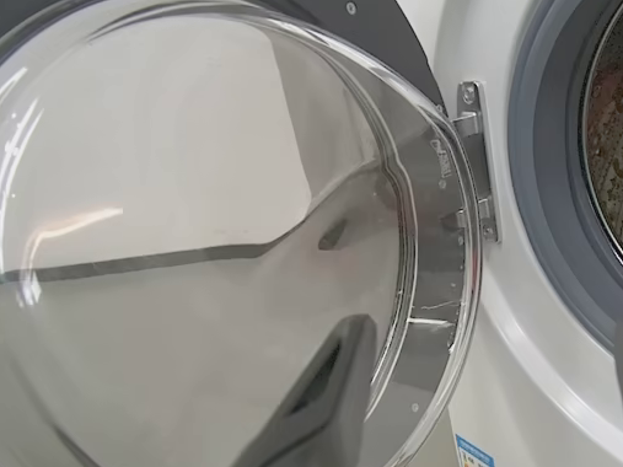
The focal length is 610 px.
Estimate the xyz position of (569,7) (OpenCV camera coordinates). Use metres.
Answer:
(0.172, -0.155, 0.391)

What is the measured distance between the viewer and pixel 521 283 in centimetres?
52.1

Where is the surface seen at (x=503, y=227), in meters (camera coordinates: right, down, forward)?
(0.168, -0.007, 0.521)

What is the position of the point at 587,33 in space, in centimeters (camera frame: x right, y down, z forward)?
(20.7, -15.6, 43.6)

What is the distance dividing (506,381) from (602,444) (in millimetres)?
117

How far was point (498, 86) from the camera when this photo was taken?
1.564 feet

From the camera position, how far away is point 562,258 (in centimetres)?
47.1

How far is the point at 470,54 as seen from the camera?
0.492 metres

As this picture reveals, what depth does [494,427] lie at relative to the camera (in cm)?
60.4

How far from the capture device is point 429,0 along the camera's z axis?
0.492 meters

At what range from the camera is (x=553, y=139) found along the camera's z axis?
18.80 inches

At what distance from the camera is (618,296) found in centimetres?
46.8

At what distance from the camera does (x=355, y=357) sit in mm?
96
